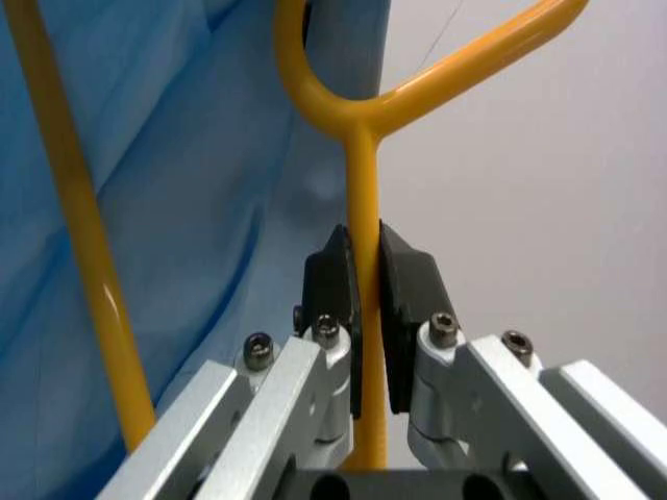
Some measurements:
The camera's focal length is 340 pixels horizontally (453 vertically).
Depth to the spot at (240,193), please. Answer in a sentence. Seen from the camera, the spot at (240,193) lies at a depth of 16.7 cm.
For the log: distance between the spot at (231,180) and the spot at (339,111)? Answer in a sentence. Between the spot at (231,180) and the spot at (339,111), the distance is 6.7 cm.
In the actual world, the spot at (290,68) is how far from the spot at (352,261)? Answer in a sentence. Taking depth into account, the spot at (290,68) and the spot at (352,261) are 6.0 cm apart.
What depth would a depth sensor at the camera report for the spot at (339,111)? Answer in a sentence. The estimated depth of the spot at (339,111) from the camera is 12.4 cm.
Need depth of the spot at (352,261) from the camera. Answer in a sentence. The camera is separated from the spot at (352,261) by 11.4 cm.
